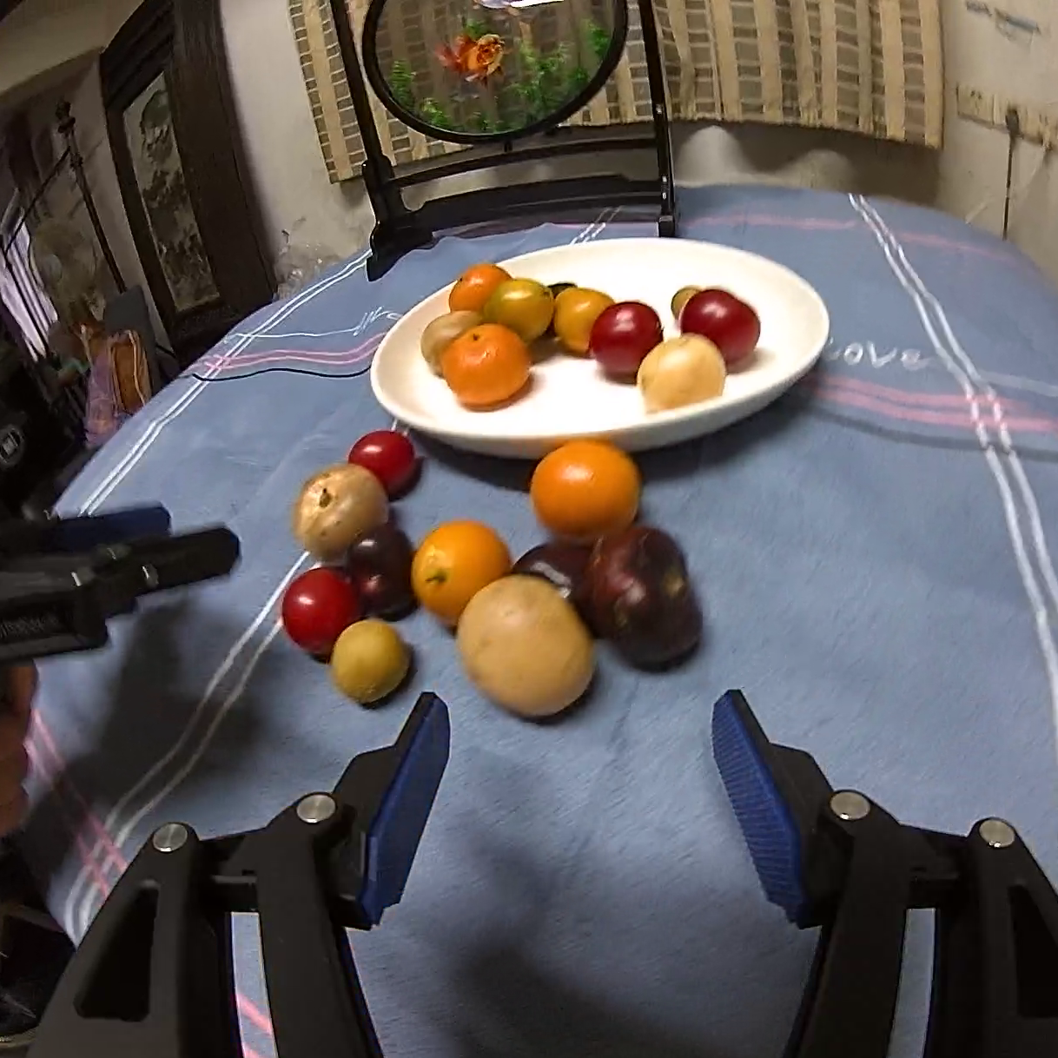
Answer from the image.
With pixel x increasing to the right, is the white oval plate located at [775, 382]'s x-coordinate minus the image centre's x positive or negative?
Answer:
Positive.
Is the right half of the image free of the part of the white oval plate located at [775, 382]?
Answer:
No.
